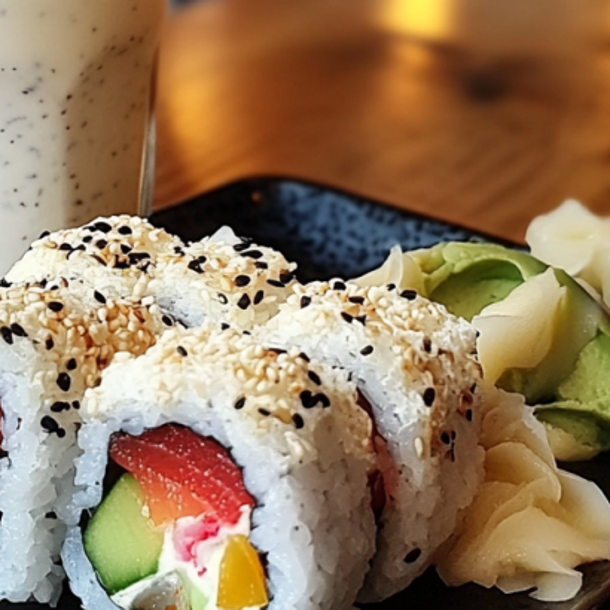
**Question:** Any idea how wide the cucumber slice at (122, 537) is?
**Answer:** 0.4 inches

**Question:** How far away from the viewer does the sushi roll at (220, 509) sit?
**Answer:** 11.0 inches

**Question:** Can you tell how far the cucumber slice at (122, 537) is from the camera?
**Answer:** 11.3 inches

**Question:** What is the true 3D distance from the sushi roll at (220, 509) to the cucumber slice at (122, 537)?
**Answer:** 0.6 inches

